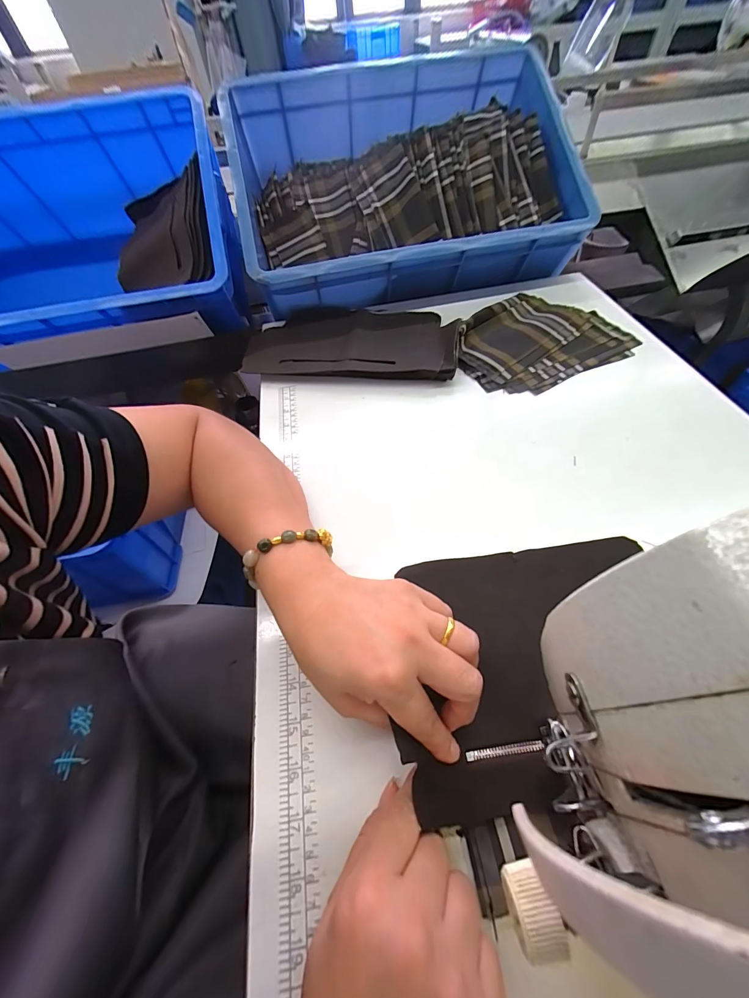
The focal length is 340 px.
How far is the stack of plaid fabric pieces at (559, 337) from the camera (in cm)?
47.0
